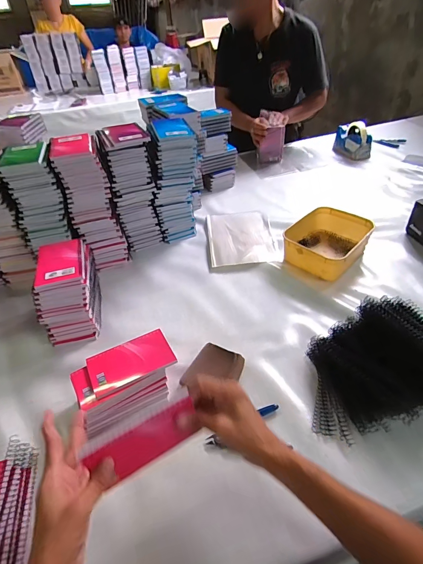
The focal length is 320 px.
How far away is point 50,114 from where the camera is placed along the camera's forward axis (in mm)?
2393

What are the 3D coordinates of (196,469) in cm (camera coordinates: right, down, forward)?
(-2.1, 25.9, 44.7)

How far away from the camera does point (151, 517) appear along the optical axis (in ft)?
1.347

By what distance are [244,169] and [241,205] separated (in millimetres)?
286

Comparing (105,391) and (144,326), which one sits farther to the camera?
(144,326)

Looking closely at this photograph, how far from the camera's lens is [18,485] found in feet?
1.331

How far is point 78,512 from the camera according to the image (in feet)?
1.010

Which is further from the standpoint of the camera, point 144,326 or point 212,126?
point 212,126

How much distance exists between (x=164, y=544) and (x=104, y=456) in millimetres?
153

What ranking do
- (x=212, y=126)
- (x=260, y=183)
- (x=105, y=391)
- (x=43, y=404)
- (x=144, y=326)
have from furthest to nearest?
(x=260, y=183) > (x=212, y=126) > (x=144, y=326) > (x=43, y=404) > (x=105, y=391)

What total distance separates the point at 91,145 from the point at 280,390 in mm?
620

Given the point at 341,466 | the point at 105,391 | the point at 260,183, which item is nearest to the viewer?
the point at 341,466

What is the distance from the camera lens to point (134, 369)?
1.684 feet

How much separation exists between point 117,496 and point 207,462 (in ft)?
0.409

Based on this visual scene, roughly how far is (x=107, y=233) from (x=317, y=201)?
2.293 feet

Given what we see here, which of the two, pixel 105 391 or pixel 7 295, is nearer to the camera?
pixel 105 391

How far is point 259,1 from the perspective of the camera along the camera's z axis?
1.179 meters

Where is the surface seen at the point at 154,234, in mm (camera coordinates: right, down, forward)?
(-158, -132, 892)

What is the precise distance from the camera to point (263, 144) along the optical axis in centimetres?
127.1

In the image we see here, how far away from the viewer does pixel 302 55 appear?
1.286 metres

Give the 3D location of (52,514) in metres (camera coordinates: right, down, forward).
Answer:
(-0.147, 0.215, 0.299)

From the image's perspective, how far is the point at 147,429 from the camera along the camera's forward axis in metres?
0.361

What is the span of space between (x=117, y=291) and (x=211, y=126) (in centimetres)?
64.2
